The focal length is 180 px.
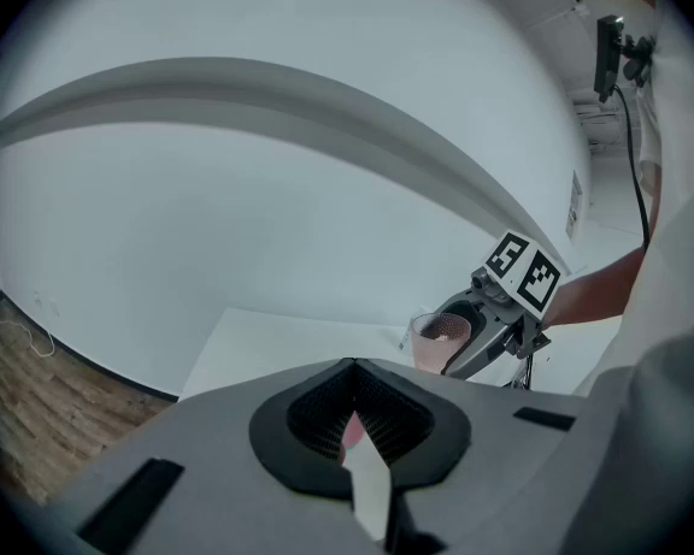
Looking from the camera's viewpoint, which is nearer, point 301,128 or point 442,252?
point 301,128

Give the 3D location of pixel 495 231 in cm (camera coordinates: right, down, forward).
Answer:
(84.4, -25.7, 84.1)

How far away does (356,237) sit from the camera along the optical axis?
25.95 inches

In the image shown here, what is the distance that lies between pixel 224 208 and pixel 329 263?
40.8 centimetres

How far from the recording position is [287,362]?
43.4 centimetres

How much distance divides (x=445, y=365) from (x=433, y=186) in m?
0.724

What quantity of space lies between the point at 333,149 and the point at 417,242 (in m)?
0.488

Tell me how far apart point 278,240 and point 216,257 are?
9.13 inches

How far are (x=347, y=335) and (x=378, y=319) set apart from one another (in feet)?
0.727

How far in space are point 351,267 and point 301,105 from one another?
0.611 meters

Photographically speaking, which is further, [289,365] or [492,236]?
[492,236]

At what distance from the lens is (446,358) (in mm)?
192

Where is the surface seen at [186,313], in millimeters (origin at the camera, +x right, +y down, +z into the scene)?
(-633, 146, 584)

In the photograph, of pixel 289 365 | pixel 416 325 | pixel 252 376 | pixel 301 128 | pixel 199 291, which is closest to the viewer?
pixel 416 325

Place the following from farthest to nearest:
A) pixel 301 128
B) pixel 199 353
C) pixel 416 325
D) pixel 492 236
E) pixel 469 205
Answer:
pixel 492 236
pixel 469 205
pixel 199 353
pixel 301 128
pixel 416 325

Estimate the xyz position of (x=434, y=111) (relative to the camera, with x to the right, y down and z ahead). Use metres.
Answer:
(0.273, -0.527, 0.416)

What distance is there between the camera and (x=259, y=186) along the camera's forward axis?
525mm

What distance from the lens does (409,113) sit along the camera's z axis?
0.405 metres

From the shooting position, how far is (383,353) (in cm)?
58.0

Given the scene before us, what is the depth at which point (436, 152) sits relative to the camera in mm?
560

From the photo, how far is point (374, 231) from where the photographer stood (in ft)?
2.196

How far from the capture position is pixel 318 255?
64.5 centimetres
